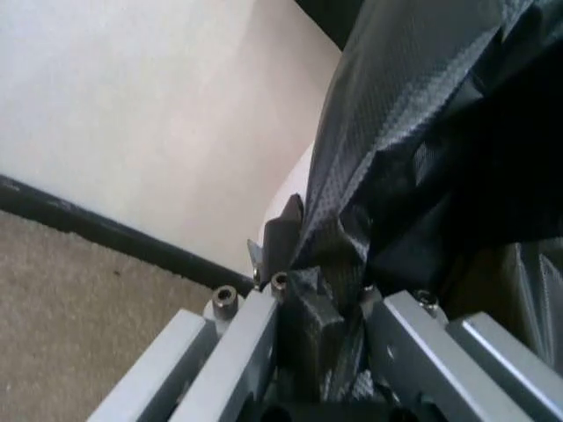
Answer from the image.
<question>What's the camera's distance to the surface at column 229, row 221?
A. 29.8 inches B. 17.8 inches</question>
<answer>B. 17.8 inches</answer>
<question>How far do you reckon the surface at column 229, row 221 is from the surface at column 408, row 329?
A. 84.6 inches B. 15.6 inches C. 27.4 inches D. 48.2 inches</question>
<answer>B. 15.6 inches</answer>
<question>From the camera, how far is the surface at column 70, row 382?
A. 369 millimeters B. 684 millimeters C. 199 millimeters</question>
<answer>A. 369 millimeters</answer>
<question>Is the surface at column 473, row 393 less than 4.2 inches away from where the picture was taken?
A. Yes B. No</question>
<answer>A. Yes</answer>
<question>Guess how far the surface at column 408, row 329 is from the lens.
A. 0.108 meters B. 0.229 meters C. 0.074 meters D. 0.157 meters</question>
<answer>C. 0.074 meters</answer>
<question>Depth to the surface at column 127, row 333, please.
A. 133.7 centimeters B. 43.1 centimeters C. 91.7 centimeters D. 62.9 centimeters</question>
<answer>B. 43.1 centimeters</answer>
